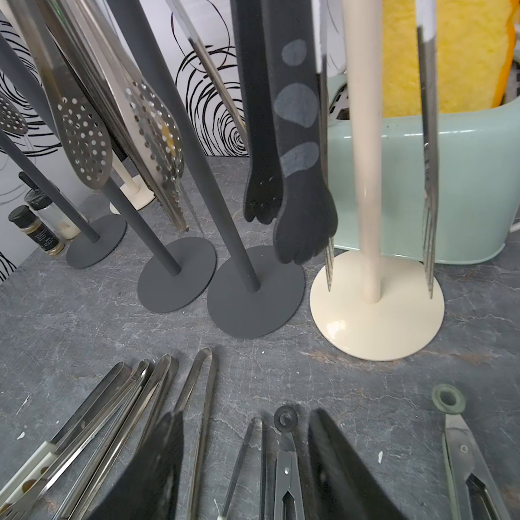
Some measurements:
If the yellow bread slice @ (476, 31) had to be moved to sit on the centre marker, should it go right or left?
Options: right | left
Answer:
left
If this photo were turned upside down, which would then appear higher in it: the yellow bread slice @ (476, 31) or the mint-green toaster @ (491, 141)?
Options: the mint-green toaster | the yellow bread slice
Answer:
the mint-green toaster
